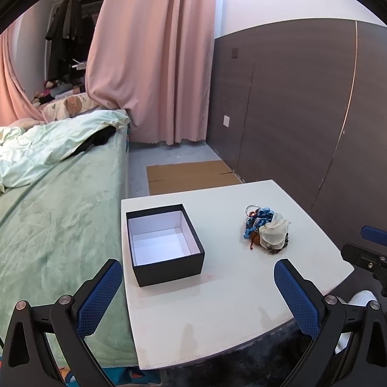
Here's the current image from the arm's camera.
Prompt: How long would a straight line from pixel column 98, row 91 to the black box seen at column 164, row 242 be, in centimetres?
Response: About 149.8 centimetres

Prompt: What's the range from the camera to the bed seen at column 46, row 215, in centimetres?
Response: About 35.9 centimetres

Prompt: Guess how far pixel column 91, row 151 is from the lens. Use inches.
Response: About 27.2 inches

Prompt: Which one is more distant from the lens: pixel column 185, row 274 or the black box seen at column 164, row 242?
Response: The black box seen at column 164, row 242

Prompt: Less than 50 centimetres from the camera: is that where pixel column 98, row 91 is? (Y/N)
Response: N

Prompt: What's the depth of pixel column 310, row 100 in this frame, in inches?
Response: About 25.5 inches

